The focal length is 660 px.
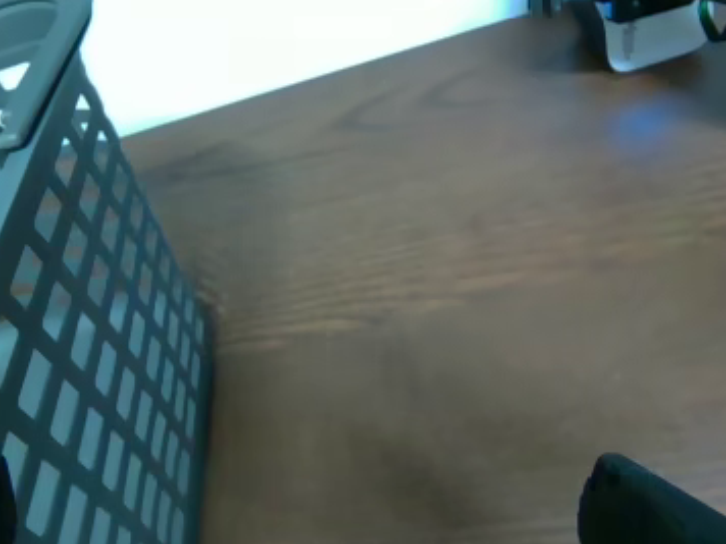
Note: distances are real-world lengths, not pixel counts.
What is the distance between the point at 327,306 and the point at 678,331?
0.774 feet

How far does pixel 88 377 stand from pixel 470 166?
14.96 inches

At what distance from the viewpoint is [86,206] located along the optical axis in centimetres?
31.0

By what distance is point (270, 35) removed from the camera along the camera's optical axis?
0.682 m

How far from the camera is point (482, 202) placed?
539mm

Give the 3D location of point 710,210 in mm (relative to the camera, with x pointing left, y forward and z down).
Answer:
(-239, 482, -43)

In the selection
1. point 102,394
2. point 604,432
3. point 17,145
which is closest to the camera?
point 17,145

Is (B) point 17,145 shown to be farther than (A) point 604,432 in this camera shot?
No

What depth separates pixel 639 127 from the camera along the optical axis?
0.551 meters

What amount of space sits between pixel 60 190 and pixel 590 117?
0.443m

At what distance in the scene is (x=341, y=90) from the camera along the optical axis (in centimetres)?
69.0

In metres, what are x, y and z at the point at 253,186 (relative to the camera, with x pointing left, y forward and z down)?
(0.106, 0.625, -0.082)

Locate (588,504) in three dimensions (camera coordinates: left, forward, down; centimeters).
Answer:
(-3.2, 9.9, 3.3)

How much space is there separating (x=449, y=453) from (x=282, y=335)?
0.157 meters

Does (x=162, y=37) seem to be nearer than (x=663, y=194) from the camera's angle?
No

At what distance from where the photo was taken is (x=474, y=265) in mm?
502

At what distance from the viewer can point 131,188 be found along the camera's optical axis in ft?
1.220

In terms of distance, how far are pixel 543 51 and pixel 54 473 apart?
1.862 feet

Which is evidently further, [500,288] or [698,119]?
[698,119]

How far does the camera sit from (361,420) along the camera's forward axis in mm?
442

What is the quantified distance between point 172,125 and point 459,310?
429 millimetres

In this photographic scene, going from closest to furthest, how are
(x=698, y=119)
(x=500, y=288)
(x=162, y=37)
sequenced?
1. (x=500, y=288)
2. (x=698, y=119)
3. (x=162, y=37)

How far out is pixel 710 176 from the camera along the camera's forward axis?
19.75 inches
